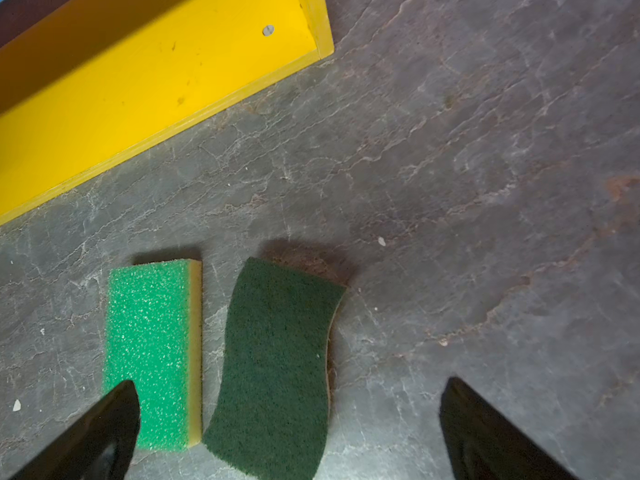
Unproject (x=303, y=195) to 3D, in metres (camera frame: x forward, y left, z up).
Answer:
(0.224, 0.013, 0.031)

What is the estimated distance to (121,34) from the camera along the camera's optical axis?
269 millimetres

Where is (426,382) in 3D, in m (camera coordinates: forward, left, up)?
(0.192, -0.059, -0.076)

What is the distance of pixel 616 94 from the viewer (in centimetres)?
19.7

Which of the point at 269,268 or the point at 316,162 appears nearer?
the point at 269,268

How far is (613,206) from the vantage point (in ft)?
0.620

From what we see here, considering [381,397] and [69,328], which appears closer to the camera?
[381,397]

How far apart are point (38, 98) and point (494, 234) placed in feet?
1.373

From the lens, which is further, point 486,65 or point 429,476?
point 486,65

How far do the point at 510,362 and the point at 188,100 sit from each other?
27.8cm

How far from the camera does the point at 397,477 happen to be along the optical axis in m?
0.187

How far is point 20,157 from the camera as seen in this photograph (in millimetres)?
272

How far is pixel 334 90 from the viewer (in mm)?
232

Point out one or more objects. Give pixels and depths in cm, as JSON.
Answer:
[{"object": "yellow bottom board", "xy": [115, 79], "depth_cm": 26.2}, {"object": "loose dark green wavy sponge", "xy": [275, 370], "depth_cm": 18.3}]

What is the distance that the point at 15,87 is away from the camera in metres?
0.289

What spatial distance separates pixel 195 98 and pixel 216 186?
0.073 meters

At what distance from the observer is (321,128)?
0.752 feet

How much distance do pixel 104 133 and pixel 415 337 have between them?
0.965 ft
